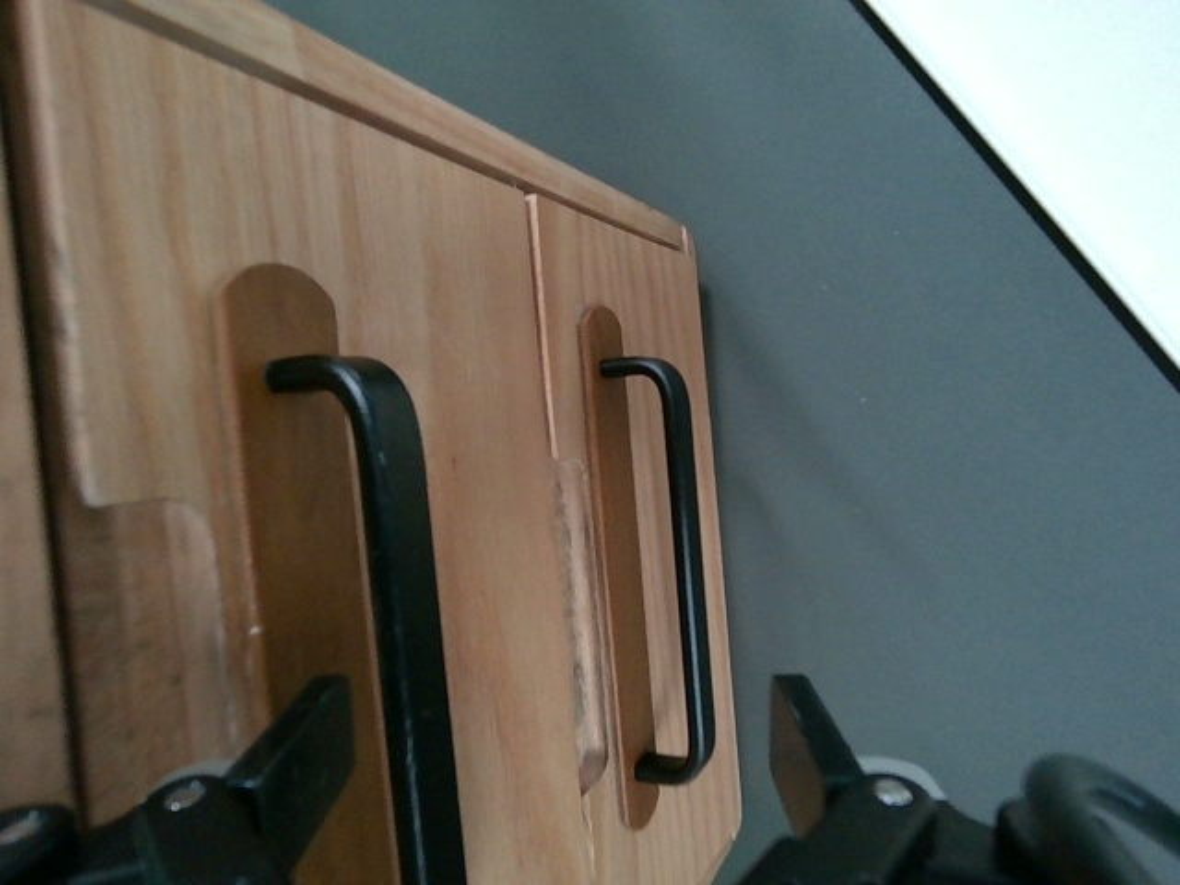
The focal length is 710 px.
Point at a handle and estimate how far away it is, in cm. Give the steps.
Location: (375, 397)
Opposite edges: (330, 357), (462, 845)
Size in the image = √((462 − 330)² + (845 − 357)²) = 506 px
Physical size ≈ 10.3 cm
Depth = focal length × physical size / size in the image = 710 × 10.3 / 506 = 14.5 cm
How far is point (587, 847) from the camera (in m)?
0.245
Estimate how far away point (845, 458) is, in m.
0.361
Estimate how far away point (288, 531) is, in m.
0.150
